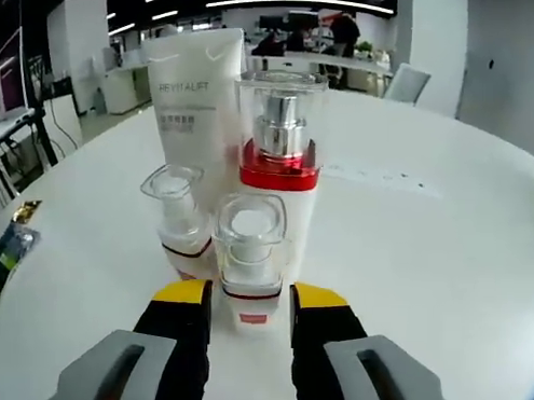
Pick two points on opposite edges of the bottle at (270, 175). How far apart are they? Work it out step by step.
True size ≈ 3.6 cm
Edge pixels: (239, 173), (318, 179)
Size in the image = √((318 - 239)² + (179 - 173)²) = 79 px
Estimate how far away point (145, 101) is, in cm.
340.3
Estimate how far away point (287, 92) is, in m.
0.09
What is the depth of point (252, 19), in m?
4.48
